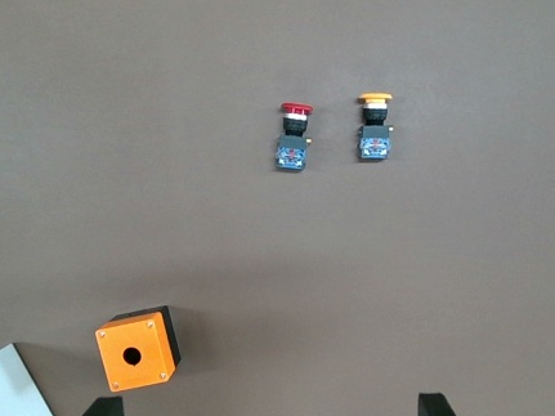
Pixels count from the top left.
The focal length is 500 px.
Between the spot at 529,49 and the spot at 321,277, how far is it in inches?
15.0 in
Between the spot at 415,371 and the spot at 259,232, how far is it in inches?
10.7 in
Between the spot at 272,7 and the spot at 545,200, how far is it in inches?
16.3 in
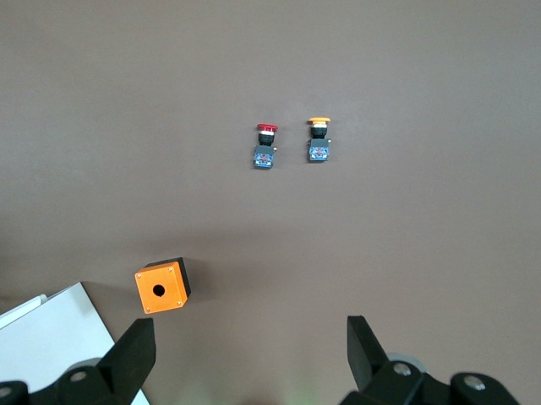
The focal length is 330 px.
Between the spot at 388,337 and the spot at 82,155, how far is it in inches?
27.5 in
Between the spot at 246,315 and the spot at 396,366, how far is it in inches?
22.8 in
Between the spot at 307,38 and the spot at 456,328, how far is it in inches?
25.0 in
